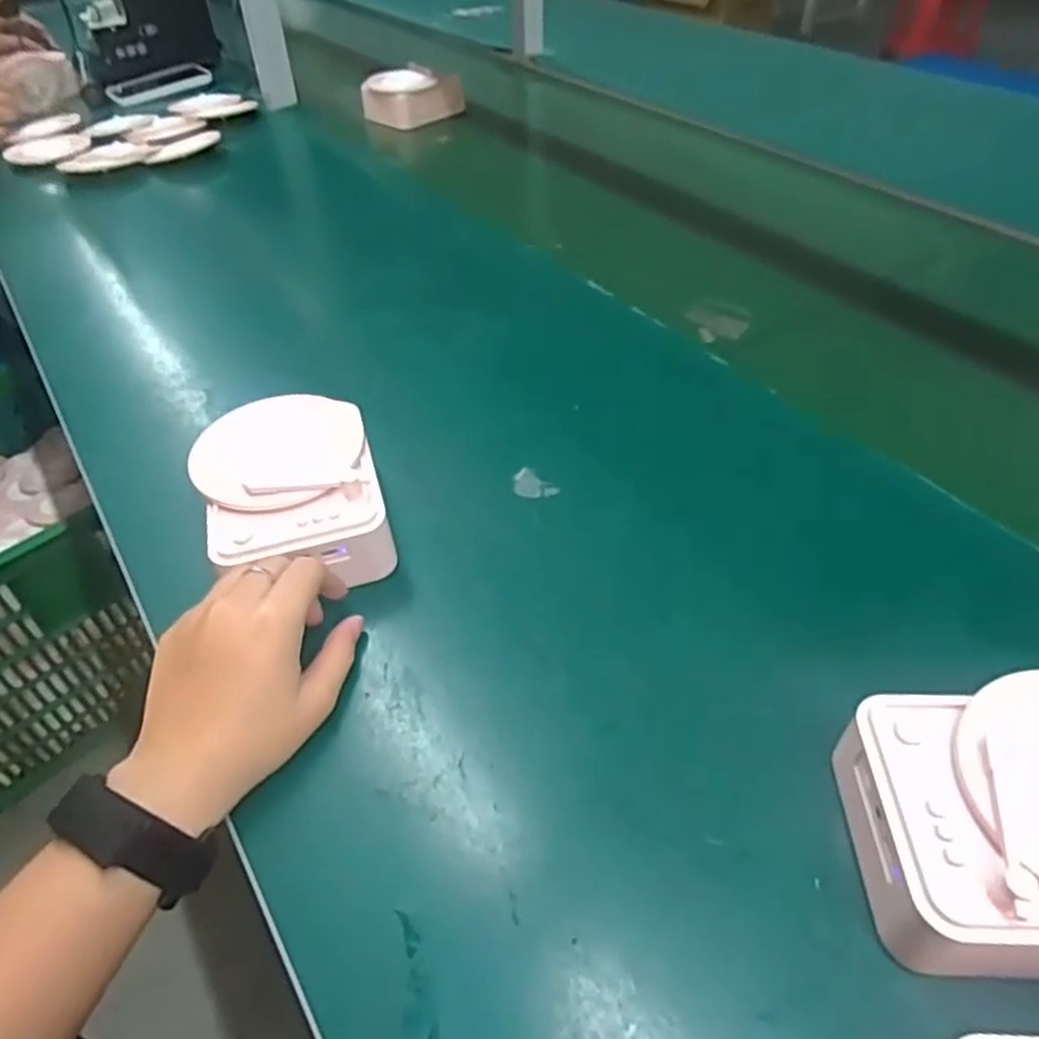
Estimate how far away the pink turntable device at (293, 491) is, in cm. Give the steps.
Edges: (191, 483), (379, 483)
Real size ≈ 11.2 cm
Size in the image = 379 − 191 = 188 px
Focal length ≈ 740 px
Depth = focal length × real size / size in the image = 740 × 11.2 / 188 = 44.1 cm
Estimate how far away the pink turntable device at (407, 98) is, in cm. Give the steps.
Edges: (362, 107), (462, 88)
Real size ≈ 14.4 cm
Size in the image = √((462 − 362)² + (107 − 88)²) = 102 px
Depth = focal length × real size / size in the image = 740 × 14.4 / 102 = 104.5 cm
